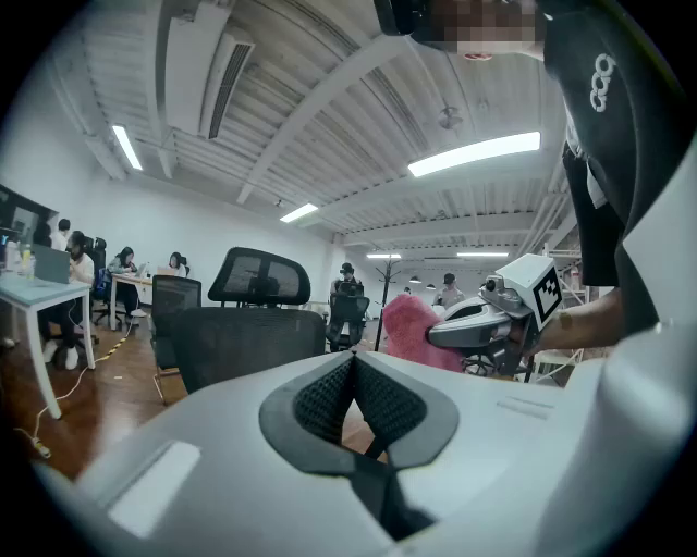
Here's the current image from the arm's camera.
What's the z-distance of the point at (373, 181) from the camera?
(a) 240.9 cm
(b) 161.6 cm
(a)
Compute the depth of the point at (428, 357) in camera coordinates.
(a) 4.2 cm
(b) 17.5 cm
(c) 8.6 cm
(b)
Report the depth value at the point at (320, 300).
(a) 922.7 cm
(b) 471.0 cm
(b)
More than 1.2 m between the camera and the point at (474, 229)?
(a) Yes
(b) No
(a)
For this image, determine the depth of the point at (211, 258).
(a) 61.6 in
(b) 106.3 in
(b)
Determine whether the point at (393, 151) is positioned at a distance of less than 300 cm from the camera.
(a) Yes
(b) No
(a)
